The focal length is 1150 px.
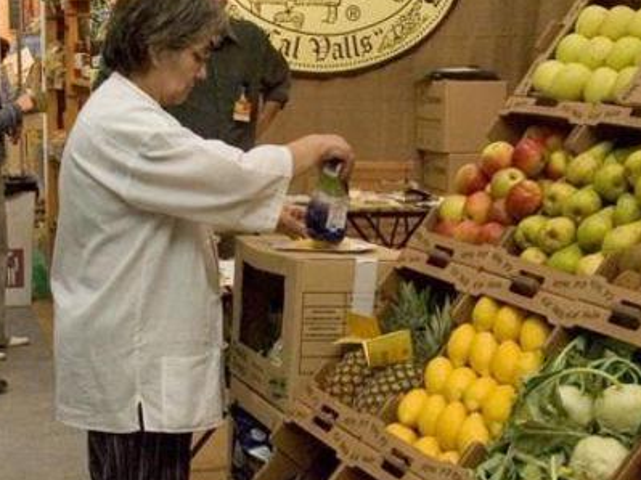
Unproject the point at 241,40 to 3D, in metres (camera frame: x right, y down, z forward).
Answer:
(-0.33, -0.85, 4.86)

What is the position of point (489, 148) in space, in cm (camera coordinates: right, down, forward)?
(41, -22, 282)

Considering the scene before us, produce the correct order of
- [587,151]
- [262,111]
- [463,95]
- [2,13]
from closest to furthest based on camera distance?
[587,151], [262,111], [463,95], [2,13]

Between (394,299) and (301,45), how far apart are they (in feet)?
11.3

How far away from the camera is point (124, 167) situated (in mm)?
2312

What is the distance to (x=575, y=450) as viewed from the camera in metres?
2.06

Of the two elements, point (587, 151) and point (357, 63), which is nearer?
point (587, 151)

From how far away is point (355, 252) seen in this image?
2.88 meters

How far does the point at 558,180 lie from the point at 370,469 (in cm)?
82

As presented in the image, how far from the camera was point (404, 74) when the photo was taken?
6220 mm

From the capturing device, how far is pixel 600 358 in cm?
216

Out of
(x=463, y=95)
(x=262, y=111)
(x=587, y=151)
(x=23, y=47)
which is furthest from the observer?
(x=23, y=47)

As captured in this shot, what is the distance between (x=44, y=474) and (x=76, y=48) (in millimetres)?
2879

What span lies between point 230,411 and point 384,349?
2.70 feet

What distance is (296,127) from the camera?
6088 mm

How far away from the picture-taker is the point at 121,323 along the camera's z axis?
95.3 inches

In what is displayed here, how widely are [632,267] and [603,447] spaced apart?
0.37 m

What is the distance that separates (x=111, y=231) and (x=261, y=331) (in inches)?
32.4

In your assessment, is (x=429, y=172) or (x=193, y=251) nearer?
(x=193, y=251)

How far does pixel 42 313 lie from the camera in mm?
6510

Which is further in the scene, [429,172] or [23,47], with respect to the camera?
[23,47]

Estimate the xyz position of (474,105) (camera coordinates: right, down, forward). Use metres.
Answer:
(0.79, -0.70, 5.99)

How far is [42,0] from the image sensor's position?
22.9 ft
